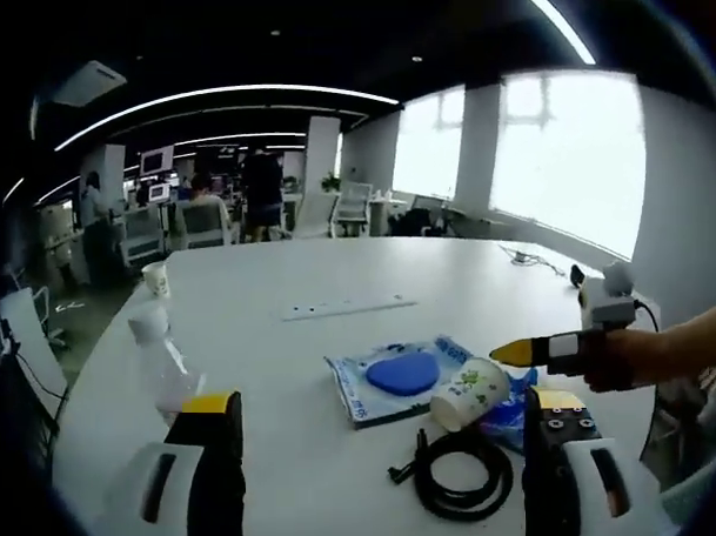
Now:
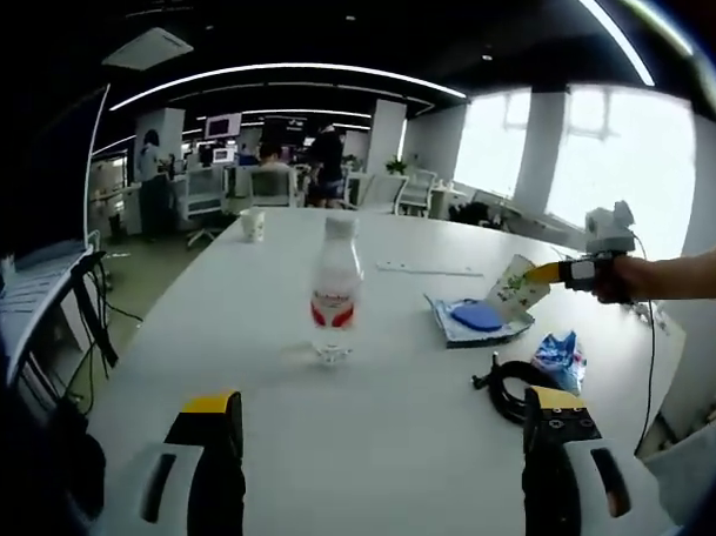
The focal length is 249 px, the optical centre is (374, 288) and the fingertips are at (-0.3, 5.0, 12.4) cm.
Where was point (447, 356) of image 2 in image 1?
[358, 440]
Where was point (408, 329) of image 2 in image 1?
[308, 406]
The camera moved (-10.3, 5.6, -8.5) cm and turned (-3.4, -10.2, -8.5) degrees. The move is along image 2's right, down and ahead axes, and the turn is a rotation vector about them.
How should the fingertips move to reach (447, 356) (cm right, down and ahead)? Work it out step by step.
Match in image 1: (358, 440)
Lens distortion: too large to triangulate
Depth by eye ~ 33.7 cm
Right of the camera ~ 10.4 cm
Down from the camera ~ 9.8 cm
Offset = (right, down, depth) - fingertips = (10.4, 9.8, 33.7) - (-0.3, 5.0, 12.4) = (10.7, 4.8, 21.3) cm
Is that point where the fingertips would close? no
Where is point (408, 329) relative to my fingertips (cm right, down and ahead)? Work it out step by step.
Match in image 1: (308, 406)
Lens distortion: too large to triangulate
Depth by eye ~ 38.3 cm
Right of the camera ~ 5.3 cm
Down from the camera ~ 6.5 cm
Offset = (right, down, depth) - fingertips = (5.3, 6.5, 38.3) - (-0.3, 5.0, 12.4) = (5.6, 1.5, 25.9) cm
Is that point where the fingertips would close? no
